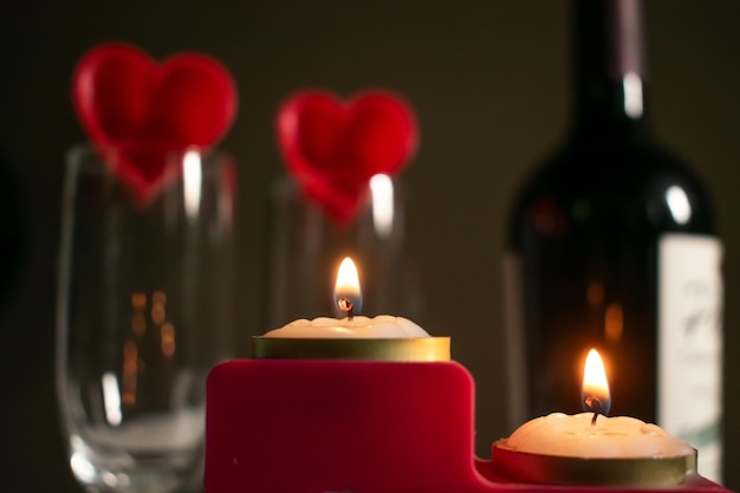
**The gold candle holder at pixel [590, 468] — how long is it in metres? Digits only.**
0.039

**What's the camera's distance to the white wax candle at pixel [594, 439] in metres? Digits only.**
0.271

**What is the length of the white wax candle at pixel [594, 439] at its widest or tallest, whichever is longer in metres? Digits only.**
0.037

**I'm curious how long the lit candle at pixel [594, 445] is. Use metres. Digits only.**
0.039

**Would a 0.1 m slot accommodate the large red heart at pixel [150, 109] widthwise?**
Yep

